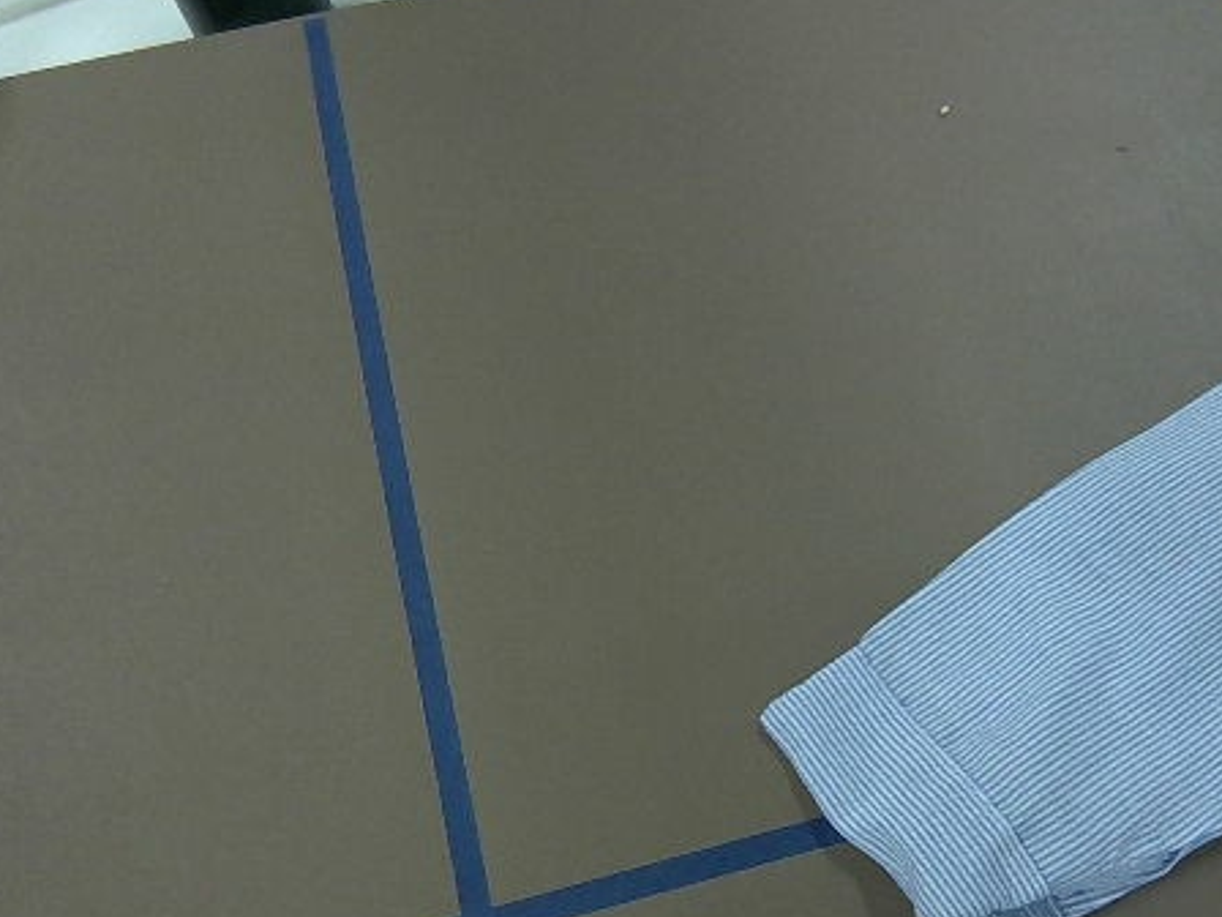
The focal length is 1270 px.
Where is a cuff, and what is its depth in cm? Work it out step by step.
Location: (890, 792)
Edge pixels: (871, 853), (965, 774)
Size in pixels = sqrt((965 - 871)^2 + (853 - 774)^2) = 123 px
True size: about 4.0 cm
Depth = focal length * true size / size in pixels = 1270 * 4.0 / 123 = 41.3 cm
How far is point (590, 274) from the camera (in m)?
0.50
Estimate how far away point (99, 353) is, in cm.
48.6
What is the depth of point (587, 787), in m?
0.42
